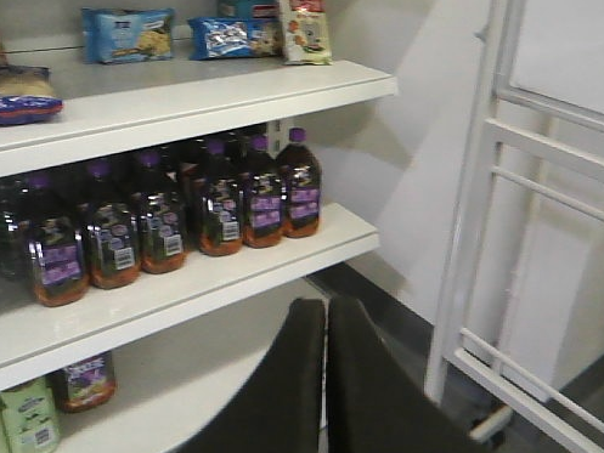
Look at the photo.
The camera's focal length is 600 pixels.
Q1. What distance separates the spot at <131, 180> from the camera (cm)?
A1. 95

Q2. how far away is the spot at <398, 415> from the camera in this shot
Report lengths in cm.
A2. 8

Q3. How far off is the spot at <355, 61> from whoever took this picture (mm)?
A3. 1323

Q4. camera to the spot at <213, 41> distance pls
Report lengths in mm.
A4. 1035

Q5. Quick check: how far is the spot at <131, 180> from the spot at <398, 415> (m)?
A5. 0.92

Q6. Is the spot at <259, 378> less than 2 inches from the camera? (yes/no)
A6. no

